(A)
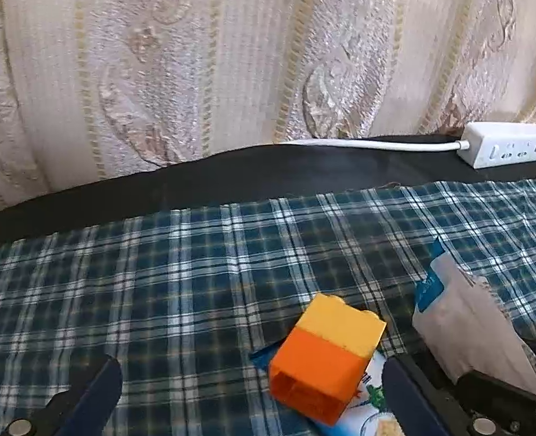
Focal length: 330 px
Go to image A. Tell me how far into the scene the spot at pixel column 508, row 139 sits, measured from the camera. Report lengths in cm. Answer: The camera is 30.4 cm from the spot at pixel column 508, row 139.
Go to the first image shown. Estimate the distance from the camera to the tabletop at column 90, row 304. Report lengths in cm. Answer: The depth is 18.4 cm.
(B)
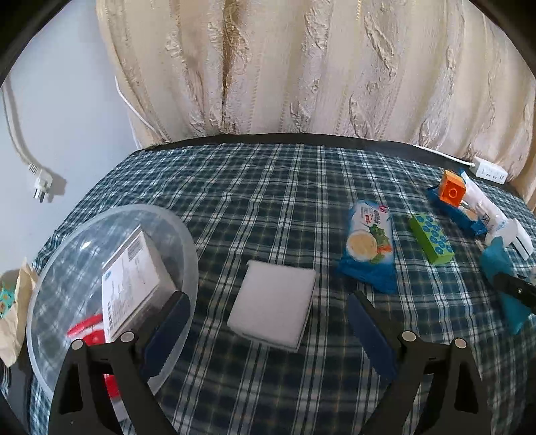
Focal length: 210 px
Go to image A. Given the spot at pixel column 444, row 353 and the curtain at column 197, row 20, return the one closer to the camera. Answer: The spot at pixel column 444, row 353 is closer.
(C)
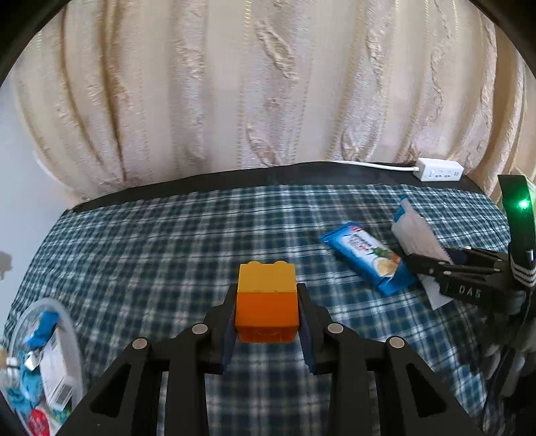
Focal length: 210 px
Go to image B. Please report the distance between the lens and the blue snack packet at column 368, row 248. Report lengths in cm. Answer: Somewhere near 15.2 cm.
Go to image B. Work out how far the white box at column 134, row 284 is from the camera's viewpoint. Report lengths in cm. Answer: About 11.0 cm.
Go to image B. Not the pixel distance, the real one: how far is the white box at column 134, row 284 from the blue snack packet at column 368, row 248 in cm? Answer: ~17.3 cm
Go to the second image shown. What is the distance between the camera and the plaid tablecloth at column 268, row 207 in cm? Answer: Roughly 22.6 cm from the viewpoint.
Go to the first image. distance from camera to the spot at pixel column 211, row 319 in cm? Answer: Approximately 17.8 cm.
